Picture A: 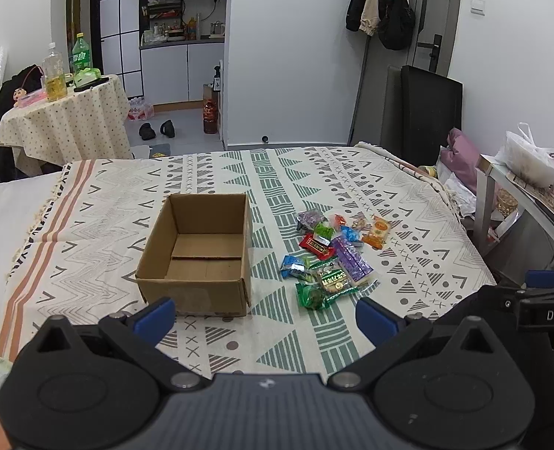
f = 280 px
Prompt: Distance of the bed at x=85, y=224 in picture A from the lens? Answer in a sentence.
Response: I'd say 56.5 cm.

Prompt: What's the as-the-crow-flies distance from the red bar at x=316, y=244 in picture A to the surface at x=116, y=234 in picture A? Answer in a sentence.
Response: I get 43.7 cm.

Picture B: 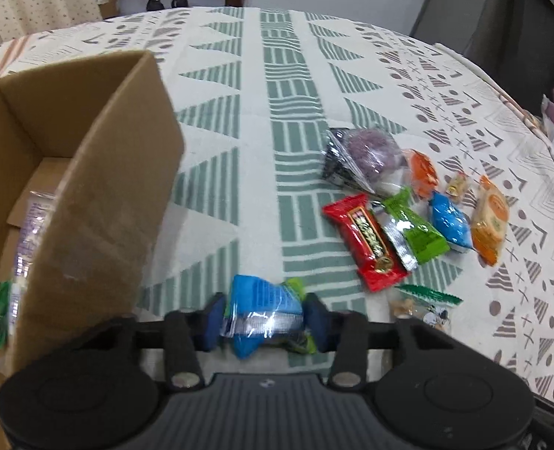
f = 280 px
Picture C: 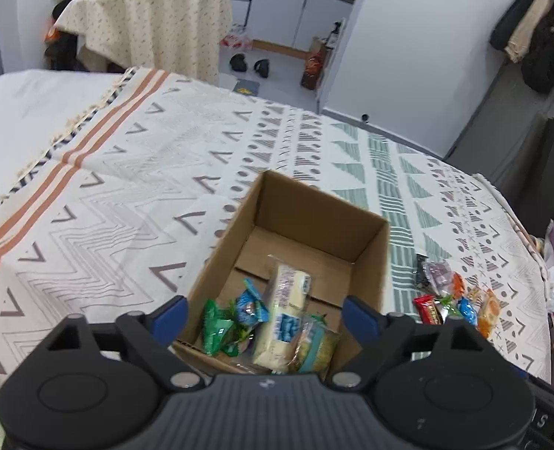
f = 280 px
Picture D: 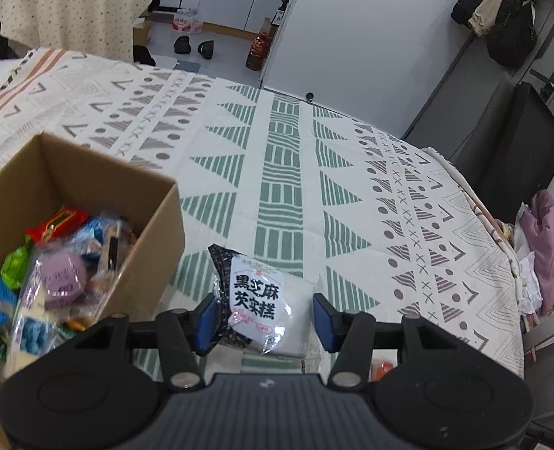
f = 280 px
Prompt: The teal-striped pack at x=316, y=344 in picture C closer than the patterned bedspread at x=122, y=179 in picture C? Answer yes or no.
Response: Yes

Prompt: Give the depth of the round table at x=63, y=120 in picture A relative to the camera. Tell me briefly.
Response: Close to 69.9 cm.

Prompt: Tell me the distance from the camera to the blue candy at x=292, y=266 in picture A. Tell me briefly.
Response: Approximately 47.9 cm.

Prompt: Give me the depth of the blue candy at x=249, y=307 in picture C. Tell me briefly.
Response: Somewhere near 25.2 cm.

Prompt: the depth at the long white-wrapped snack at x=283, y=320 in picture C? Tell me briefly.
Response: Maybe 26.1 cm.

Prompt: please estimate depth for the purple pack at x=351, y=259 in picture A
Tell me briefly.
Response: Estimated at 50.0 cm.

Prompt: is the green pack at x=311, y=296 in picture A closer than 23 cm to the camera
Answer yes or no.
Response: No

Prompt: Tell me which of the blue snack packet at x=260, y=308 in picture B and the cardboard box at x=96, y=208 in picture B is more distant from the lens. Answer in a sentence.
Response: The more distant is the blue snack packet.

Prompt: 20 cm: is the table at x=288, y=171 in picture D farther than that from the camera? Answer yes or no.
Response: Yes

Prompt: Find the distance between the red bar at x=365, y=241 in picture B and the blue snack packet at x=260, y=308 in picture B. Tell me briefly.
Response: approx 8.6 cm

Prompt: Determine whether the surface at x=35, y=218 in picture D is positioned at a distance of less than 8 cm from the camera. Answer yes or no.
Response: No

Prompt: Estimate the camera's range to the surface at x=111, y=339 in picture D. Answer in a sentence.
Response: Its depth is about 7.1 cm.

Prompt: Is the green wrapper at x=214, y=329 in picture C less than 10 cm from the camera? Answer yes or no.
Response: No

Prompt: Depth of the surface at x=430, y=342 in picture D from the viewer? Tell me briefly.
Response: Maybe 7.8 cm.

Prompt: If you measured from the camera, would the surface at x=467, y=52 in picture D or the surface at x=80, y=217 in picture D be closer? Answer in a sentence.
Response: The closer one is the surface at x=80, y=217 in picture D.

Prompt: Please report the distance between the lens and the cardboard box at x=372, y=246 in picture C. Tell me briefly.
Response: 30.6 cm from the camera.

